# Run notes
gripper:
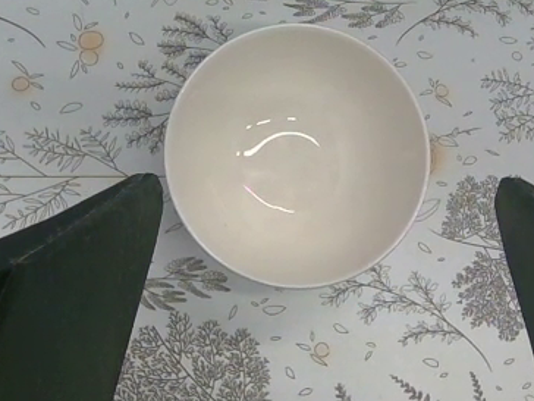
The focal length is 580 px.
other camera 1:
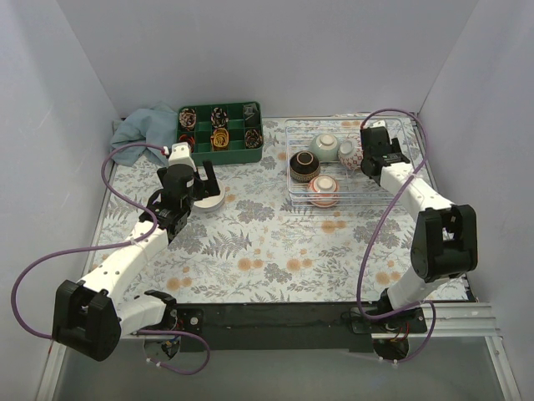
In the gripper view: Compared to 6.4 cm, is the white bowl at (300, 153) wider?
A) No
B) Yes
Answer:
B
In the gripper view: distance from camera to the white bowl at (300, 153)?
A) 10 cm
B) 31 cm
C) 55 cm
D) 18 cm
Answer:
B
